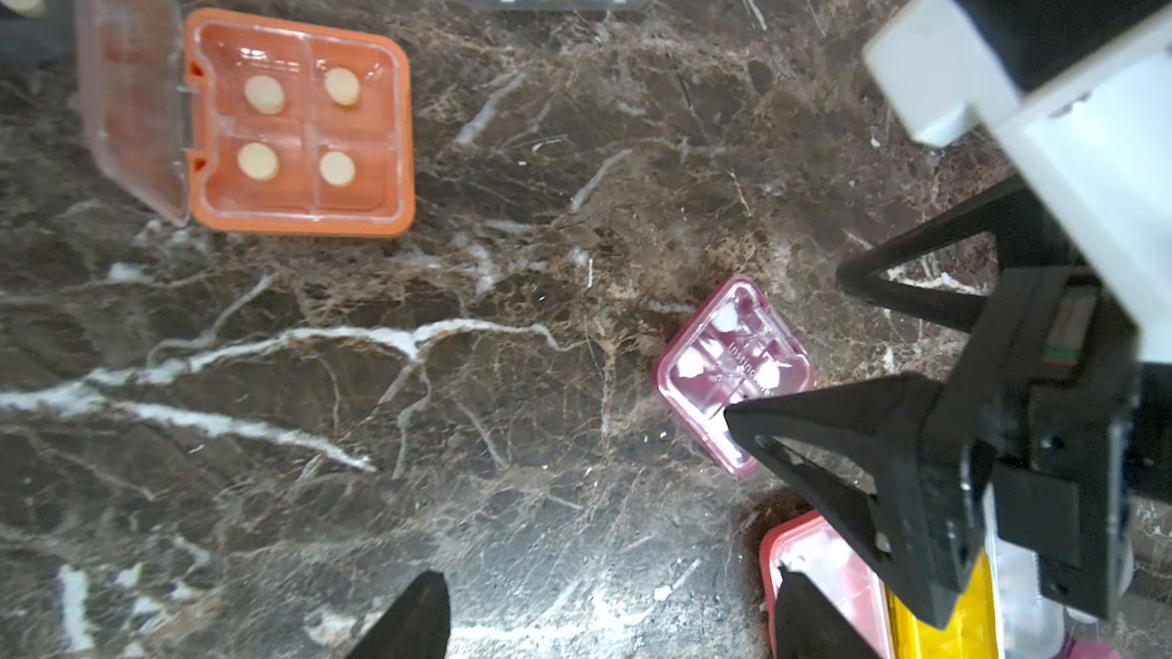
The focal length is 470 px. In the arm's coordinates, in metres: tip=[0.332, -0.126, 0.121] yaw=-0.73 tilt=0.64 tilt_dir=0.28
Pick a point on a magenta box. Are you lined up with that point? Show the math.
Magenta box: pixel (735, 355)
Where the gripper would land, going straight down: (514, 477)
Gap right in the image ≈ 0.105 m
Gap up in the image ≈ 0.048 m
Image right, in the arm's axes = (cos(yaw), sin(yaw)) = (cos(-0.73), sin(-0.73)) = (0.745, -0.667)
Image up, in the arm's axes = (-sin(yaw), cos(yaw)) = (0.667, 0.745)
Move = gap right × image right + gap up × image up = 0.105 × (0.745, -0.667) + 0.048 × (0.667, 0.745) = (0.110, -0.034) m
Goal = tip + move = (0.332, -0.126) + (0.110, -0.034) = (0.442, -0.160) m
Distance to move = √(0.110² + (-0.034)²) = 0.115 m
Lined up (within 0.02 m)? 0.115 ≥ 0.02, so no
